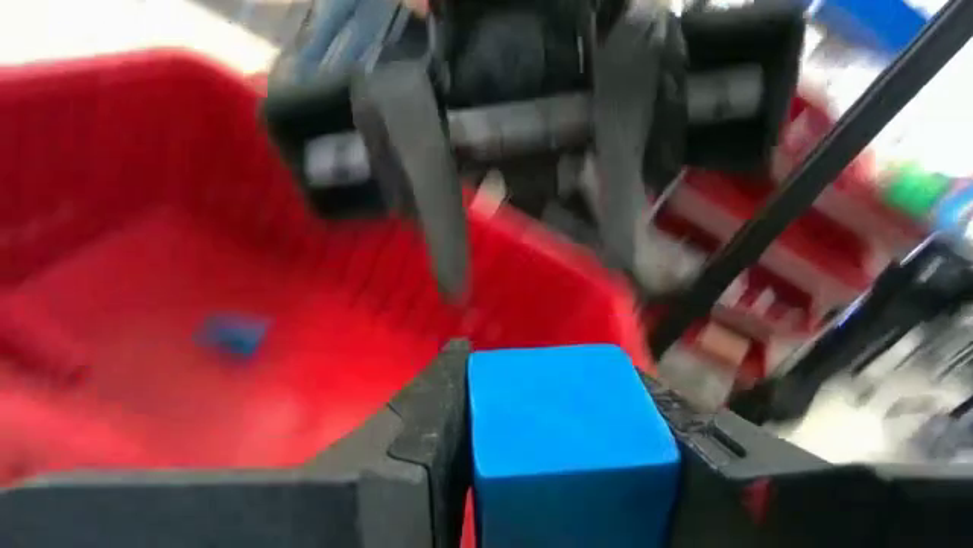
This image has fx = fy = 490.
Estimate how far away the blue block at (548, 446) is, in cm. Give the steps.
Real span ≈ 2.8 cm
Opposite edges: (473, 446), (675, 446)
Span in pixels = 675 − 473 = 202 px
Depth = focal length × real span ÷ span in pixels = 490 × 2.8 ÷ 202 = 6.8 cm
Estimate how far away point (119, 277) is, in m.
0.492
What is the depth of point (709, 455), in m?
0.061
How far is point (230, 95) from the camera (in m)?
0.534
